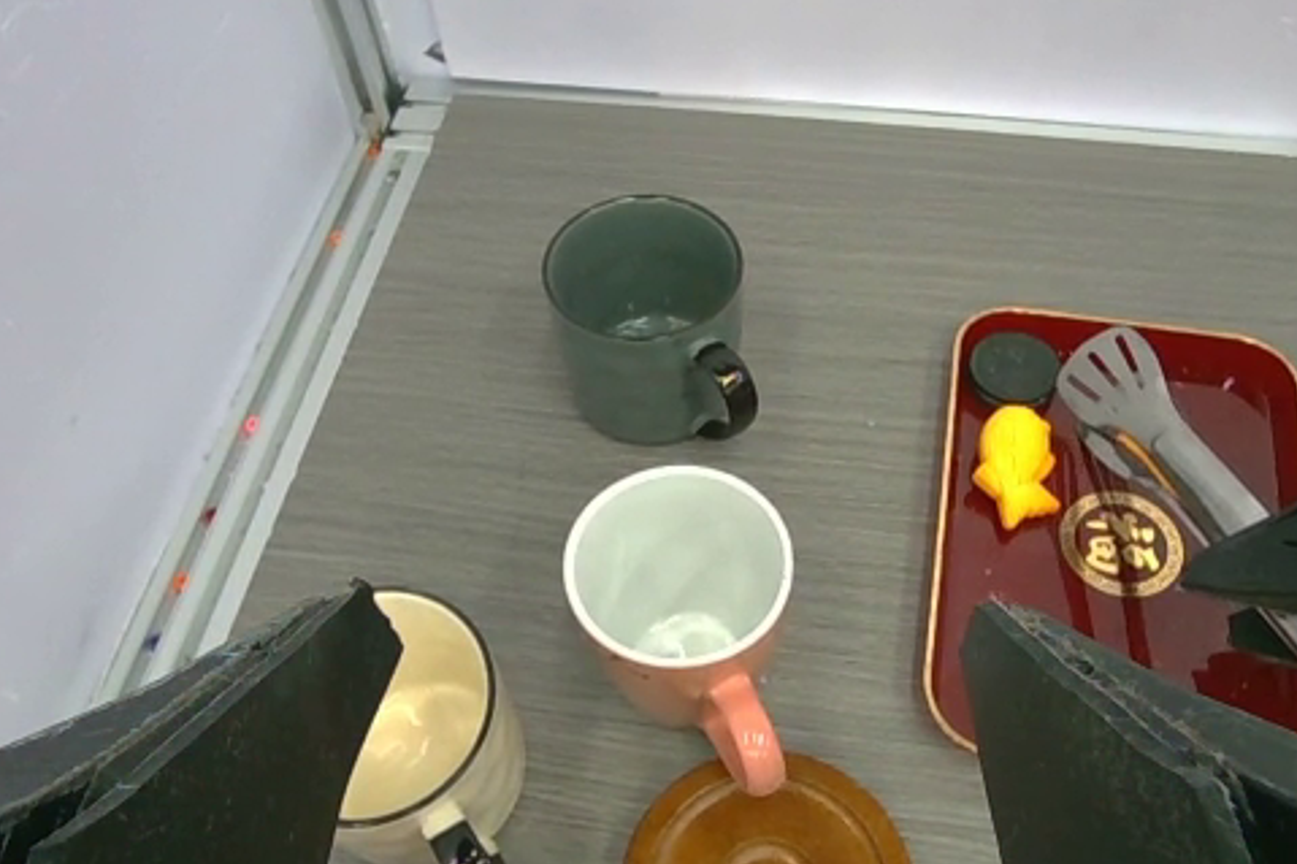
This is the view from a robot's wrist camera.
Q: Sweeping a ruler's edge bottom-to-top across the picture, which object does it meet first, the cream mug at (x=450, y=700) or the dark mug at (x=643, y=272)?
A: The cream mug.
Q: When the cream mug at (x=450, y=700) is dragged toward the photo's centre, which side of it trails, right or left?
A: Left.
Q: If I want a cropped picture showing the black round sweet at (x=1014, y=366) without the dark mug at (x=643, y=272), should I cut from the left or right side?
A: Left.
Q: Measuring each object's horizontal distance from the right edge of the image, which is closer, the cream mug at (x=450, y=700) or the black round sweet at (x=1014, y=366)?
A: The black round sweet.
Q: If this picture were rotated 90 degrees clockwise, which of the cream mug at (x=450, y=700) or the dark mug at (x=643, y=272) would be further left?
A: The cream mug.
